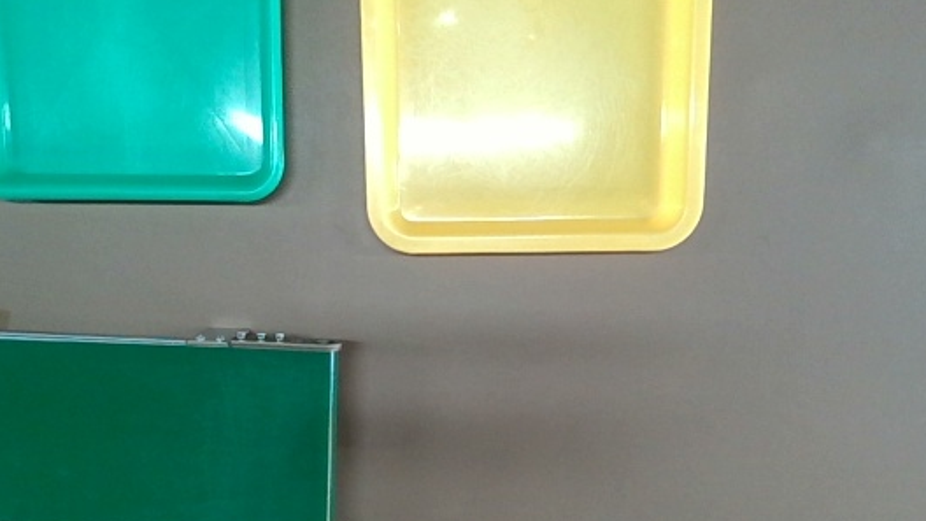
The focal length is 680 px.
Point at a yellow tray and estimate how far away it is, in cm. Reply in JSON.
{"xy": [535, 30], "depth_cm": 53.5}
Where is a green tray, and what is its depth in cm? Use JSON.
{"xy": [114, 21], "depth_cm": 53.4}
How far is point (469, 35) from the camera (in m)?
0.535
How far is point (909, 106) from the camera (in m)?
0.544
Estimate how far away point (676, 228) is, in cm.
53.7
